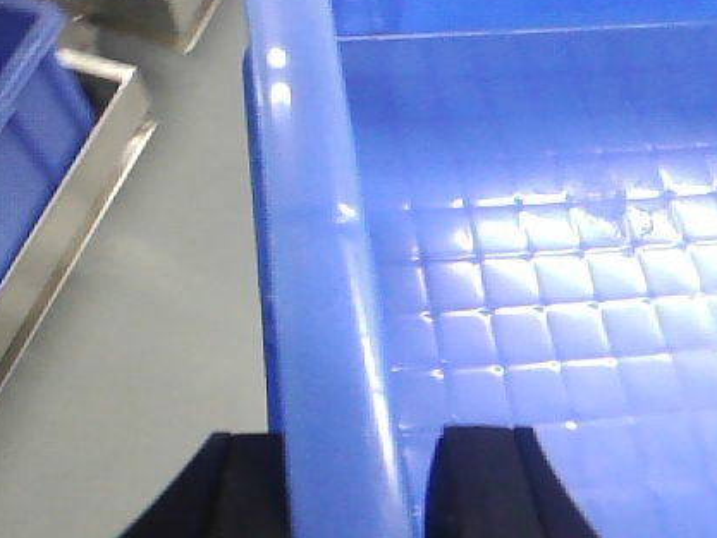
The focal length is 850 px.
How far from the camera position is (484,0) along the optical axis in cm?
34.3

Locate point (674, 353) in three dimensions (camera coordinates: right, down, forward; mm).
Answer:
(110, 29, 297)

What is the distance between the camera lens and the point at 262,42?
0.13m

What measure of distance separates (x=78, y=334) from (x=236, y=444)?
999 mm

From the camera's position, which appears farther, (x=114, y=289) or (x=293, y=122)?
(x=114, y=289)

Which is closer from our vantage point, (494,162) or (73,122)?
(494,162)

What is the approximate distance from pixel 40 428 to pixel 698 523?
2.898 ft

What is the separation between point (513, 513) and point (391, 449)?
0.065 feet

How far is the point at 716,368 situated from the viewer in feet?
0.98

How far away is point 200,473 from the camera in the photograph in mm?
98

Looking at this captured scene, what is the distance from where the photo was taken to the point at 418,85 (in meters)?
0.34

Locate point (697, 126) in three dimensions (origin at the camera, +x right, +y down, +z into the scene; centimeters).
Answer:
(13.4, -5.7, 33.7)

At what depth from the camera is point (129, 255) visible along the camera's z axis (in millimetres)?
1100

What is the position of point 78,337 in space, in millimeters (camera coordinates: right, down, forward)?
(-344, 84, 1046)

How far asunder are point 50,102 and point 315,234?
95.6 centimetres

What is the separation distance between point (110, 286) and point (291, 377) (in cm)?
102.7

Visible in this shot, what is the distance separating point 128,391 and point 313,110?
0.97m

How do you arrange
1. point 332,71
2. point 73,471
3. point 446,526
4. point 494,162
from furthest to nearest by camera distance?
point 73,471, point 494,162, point 332,71, point 446,526

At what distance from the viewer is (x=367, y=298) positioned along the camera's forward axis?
4.39 inches

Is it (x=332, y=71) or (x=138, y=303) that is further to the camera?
(x=138, y=303)

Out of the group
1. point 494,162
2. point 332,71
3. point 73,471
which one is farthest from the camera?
point 73,471

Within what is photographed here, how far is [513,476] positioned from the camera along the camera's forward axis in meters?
0.10

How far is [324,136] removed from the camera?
116 mm
